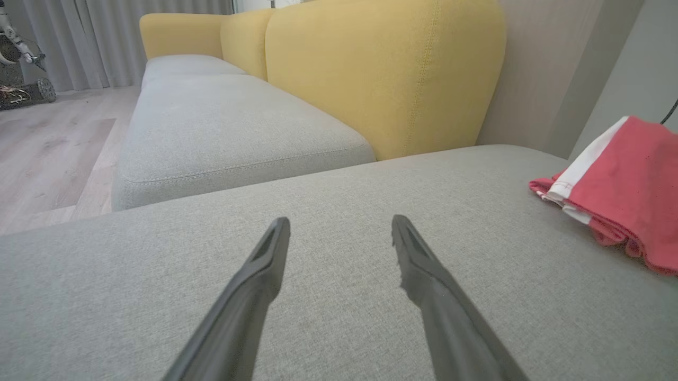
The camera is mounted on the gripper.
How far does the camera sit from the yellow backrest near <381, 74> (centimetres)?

63.9 cm.

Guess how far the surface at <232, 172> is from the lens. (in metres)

0.489 m.

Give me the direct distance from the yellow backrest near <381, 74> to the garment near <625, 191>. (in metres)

0.527 m.

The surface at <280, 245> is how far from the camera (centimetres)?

9.1 cm.

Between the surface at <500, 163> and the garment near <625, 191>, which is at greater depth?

The surface at <500, 163>.

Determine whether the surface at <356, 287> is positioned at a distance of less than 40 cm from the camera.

Yes.

